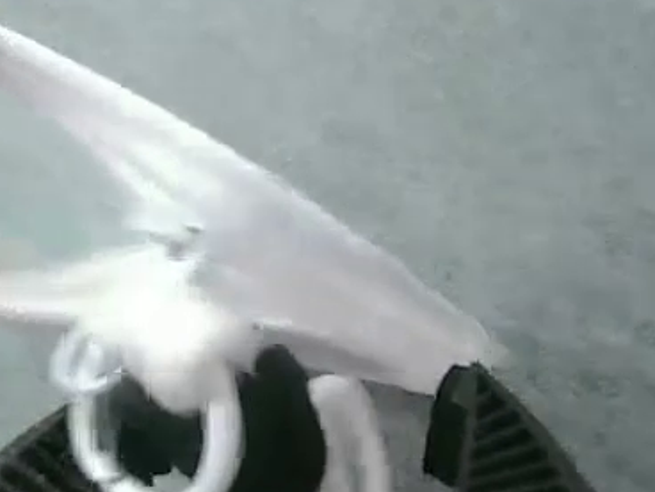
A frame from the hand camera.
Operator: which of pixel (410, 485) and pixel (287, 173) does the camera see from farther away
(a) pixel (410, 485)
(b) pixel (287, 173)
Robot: b
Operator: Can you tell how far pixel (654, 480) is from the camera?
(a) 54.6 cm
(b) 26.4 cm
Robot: b
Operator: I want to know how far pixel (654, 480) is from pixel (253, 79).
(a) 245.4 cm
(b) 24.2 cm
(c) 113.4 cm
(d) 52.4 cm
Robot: b
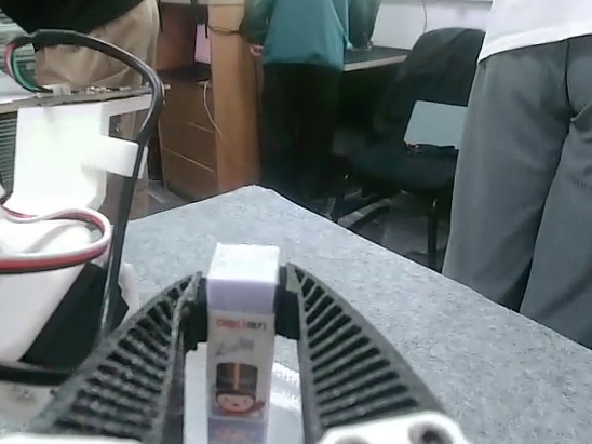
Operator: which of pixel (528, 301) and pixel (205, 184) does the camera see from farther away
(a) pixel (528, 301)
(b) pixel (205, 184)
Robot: b
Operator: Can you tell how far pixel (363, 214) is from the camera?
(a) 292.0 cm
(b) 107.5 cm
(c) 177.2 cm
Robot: c
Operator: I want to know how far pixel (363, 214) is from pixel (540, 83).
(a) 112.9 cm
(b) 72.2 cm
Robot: a
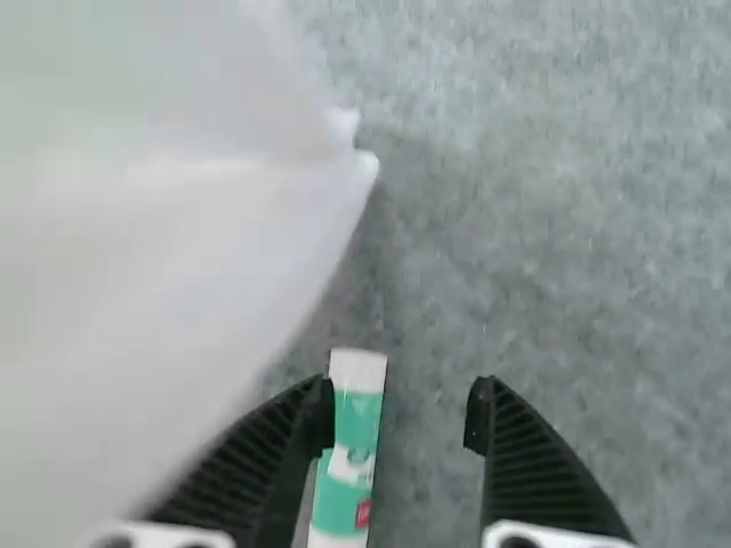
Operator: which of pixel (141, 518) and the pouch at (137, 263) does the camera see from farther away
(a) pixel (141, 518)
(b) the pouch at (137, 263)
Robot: b
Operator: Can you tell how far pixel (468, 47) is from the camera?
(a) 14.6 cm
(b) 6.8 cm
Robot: a
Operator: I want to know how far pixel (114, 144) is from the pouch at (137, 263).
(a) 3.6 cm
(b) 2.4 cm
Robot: a
